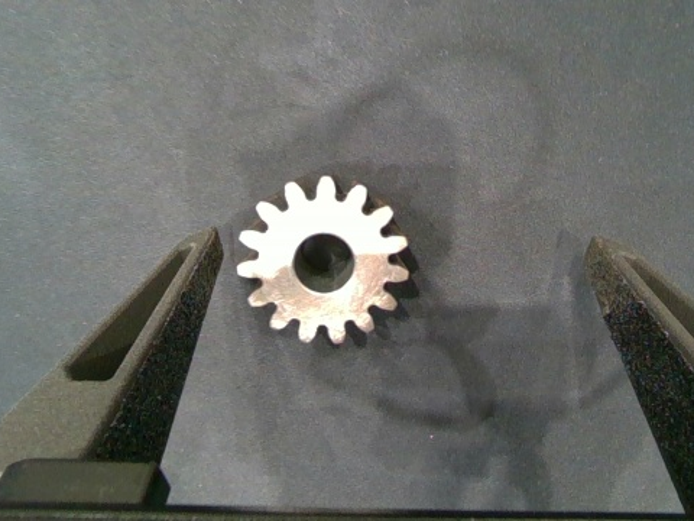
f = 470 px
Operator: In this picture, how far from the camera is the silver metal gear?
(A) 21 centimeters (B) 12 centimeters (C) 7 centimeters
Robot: B
